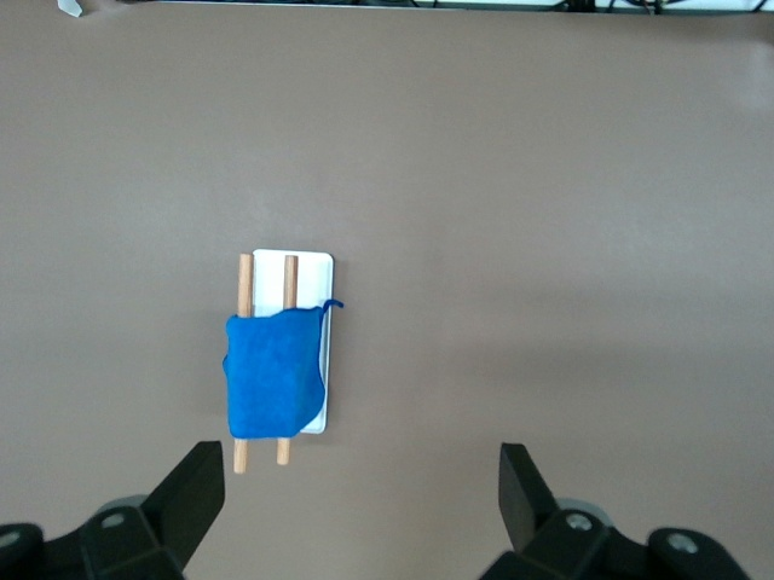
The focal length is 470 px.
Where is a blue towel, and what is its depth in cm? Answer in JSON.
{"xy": [272, 359], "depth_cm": 50.8}
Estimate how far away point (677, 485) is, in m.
0.62
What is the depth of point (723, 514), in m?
0.62
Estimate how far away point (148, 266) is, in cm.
62.8
